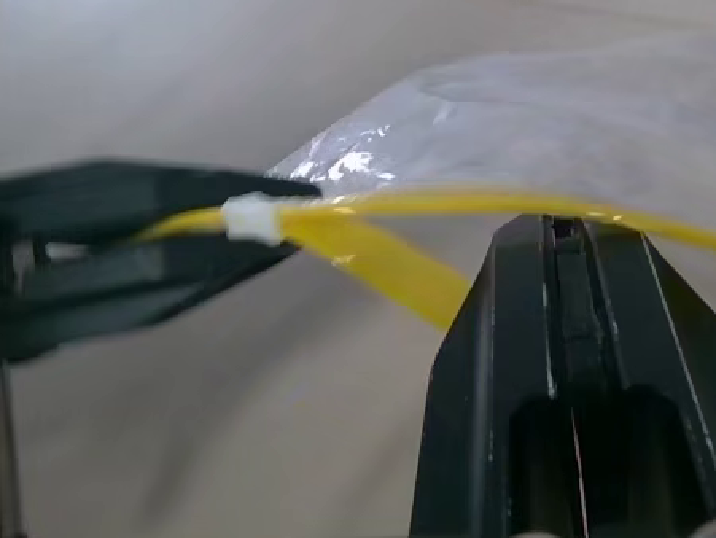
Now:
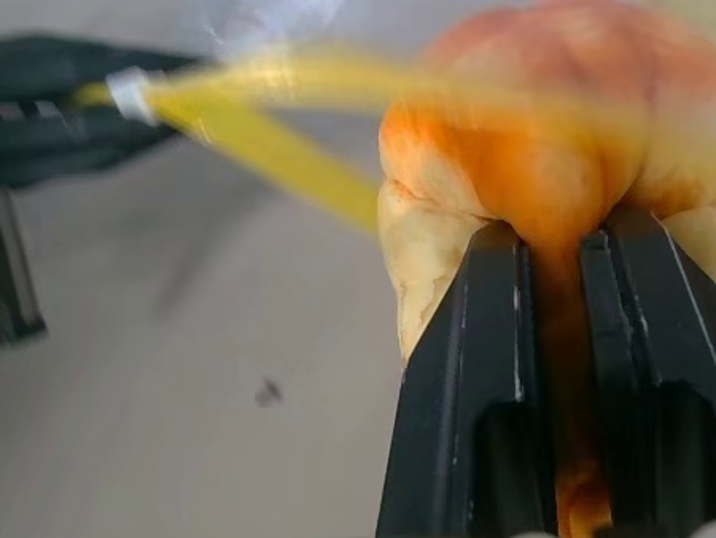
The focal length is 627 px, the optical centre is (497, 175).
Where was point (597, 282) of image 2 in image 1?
on the gripper
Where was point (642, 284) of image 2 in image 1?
on the gripper
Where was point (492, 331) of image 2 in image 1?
on the gripper
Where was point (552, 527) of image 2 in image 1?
on the gripper
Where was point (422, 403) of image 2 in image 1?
on the gripper
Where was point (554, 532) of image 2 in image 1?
on the gripper
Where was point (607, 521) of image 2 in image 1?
on the gripper
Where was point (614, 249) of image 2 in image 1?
on the gripper
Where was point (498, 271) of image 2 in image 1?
on the gripper
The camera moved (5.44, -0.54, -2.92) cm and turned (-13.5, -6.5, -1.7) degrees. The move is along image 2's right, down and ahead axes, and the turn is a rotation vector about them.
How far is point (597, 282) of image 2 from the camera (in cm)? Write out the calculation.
Match in image 1: it moves with the camera, so can't triangulate
Depth ≈ 7.1 cm
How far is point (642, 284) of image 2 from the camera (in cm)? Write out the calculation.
Match in image 1: it moves with the camera, so can't triangulate
Depth ≈ 7.0 cm
